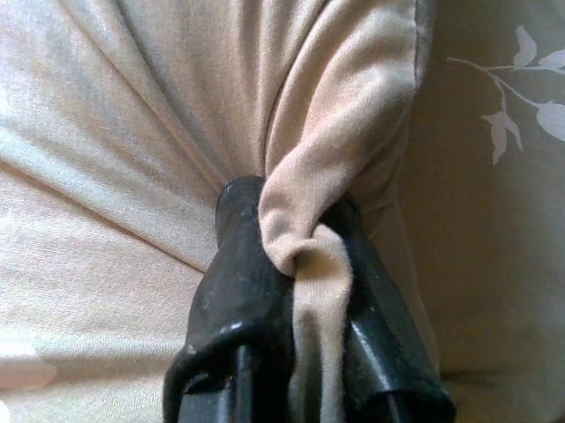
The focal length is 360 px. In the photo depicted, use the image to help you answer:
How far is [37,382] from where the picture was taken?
85 millimetres

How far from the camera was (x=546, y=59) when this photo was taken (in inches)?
6.87

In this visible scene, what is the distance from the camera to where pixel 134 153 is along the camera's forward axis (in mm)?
91

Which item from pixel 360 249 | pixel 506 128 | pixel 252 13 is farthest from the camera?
pixel 506 128

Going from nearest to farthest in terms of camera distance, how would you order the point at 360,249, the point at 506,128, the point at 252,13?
the point at 360,249 < the point at 252,13 < the point at 506,128

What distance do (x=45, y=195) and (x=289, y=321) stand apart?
0.076m

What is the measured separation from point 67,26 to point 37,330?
0.242ft

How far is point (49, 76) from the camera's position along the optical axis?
0.086 meters

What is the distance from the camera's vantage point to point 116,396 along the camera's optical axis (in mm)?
87

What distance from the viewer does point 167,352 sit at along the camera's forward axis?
0.292 feet

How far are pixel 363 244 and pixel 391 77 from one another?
3.3 cm

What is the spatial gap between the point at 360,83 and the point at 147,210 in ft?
0.201

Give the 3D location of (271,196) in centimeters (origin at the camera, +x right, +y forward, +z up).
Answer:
(-0.2, 6.4, 0.2)

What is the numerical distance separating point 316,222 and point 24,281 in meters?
0.078

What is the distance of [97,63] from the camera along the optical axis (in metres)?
0.085

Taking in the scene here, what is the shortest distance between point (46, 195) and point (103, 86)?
3.3cm

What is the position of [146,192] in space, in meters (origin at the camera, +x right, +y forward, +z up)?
(-0.036, 0.093, 0.004)

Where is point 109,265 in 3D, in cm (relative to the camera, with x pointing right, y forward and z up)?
(-4.5, 9.2, -1.5)

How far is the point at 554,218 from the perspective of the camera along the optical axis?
16.7 cm

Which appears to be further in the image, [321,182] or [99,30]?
[99,30]

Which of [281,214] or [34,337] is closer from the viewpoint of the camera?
[281,214]

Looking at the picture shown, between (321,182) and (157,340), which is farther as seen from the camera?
(157,340)

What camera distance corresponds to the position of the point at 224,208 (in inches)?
3.24
